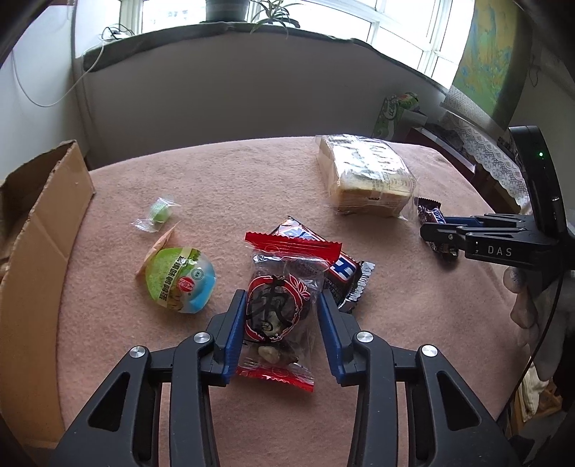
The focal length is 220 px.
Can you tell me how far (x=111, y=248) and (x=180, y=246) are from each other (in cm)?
6.3

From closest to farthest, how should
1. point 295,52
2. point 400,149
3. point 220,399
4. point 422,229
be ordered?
1. point 220,399
2. point 422,229
3. point 400,149
4. point 295,52

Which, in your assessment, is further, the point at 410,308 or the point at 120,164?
the point at 120,164

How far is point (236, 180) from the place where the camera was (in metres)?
0.206

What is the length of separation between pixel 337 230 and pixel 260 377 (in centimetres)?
13.1

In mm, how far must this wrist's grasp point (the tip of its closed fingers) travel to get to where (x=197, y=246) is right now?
73

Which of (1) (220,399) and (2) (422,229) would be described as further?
(2) (422,229)

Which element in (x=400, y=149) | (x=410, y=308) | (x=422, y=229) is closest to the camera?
(x=410, y=308)

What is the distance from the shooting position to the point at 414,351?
0.069 metres

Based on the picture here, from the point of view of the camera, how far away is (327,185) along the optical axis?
213mm

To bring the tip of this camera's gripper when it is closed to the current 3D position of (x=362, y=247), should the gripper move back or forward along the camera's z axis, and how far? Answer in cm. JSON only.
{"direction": "forward", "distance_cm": 4.6}

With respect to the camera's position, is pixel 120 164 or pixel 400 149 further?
pixel 400 149

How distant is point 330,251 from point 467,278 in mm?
174

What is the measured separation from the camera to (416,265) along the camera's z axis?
0.172m

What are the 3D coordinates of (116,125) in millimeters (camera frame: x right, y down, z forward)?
(-502, -342, 459)

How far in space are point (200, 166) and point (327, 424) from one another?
245 mm

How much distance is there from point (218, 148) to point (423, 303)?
0.867 ft

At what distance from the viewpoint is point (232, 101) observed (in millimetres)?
568

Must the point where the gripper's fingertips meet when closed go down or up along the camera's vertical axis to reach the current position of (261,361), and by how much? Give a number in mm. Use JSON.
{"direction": "down", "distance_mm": 28}

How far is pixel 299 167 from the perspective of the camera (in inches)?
9.25

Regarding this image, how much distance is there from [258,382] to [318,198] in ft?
0.536

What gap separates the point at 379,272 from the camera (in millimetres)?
162

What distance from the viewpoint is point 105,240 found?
0.462ft

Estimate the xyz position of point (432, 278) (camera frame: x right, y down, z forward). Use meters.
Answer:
(0.134, 0.036, 0.164)

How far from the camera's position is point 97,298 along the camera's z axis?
0.365 ft

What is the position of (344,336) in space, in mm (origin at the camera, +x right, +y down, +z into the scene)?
(24, 39, 80)

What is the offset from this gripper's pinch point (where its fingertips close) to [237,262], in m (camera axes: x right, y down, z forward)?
(-0.032, -0.018, 0.020)
